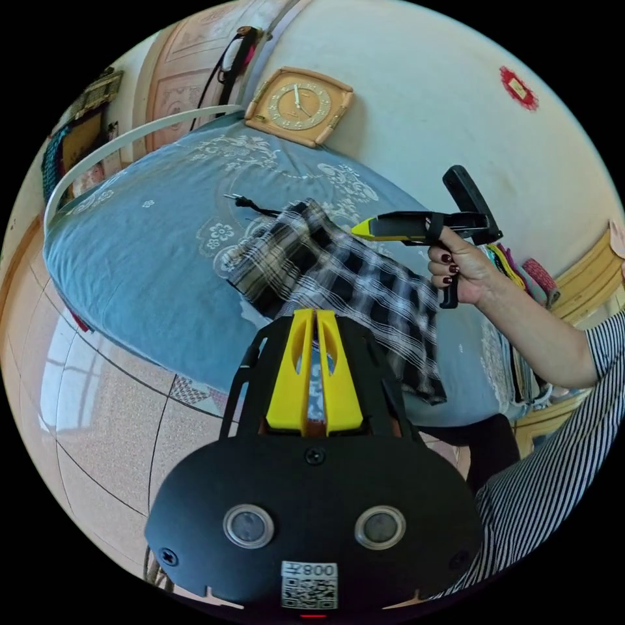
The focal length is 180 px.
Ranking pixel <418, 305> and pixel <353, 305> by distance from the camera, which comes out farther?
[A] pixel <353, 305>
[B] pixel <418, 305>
B
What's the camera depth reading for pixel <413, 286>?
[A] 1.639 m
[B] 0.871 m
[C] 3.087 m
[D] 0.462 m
D
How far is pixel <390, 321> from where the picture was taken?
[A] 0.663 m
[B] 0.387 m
B
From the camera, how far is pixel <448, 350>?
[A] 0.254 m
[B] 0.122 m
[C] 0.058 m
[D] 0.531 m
D
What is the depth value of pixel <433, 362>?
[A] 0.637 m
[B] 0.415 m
B
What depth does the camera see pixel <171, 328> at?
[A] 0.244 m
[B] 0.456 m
A
